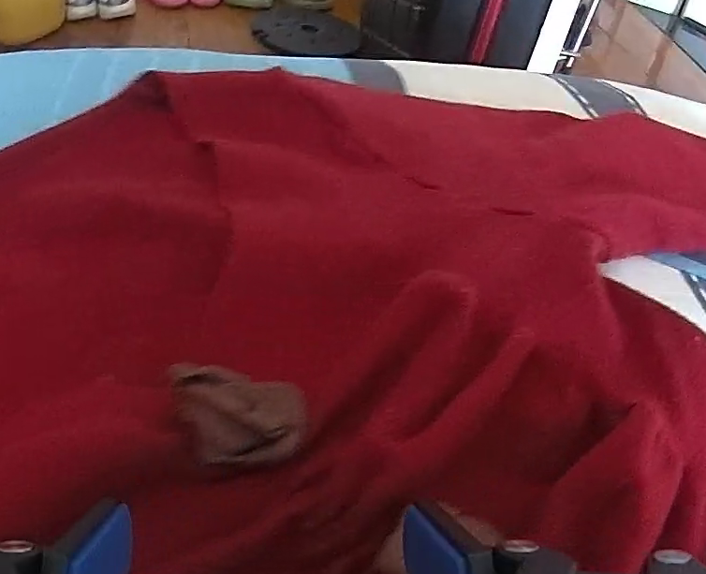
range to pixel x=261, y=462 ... 0.19 m.
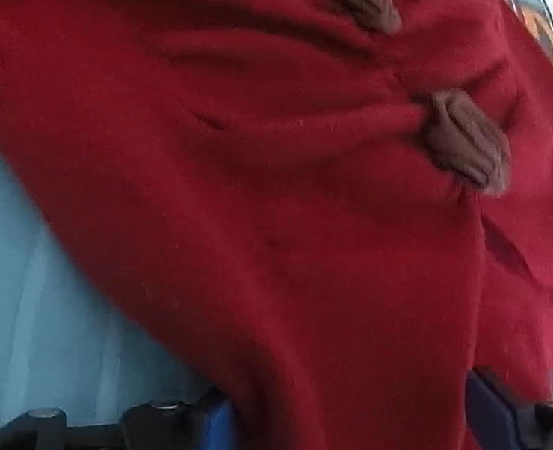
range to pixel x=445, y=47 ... 0.22 m.
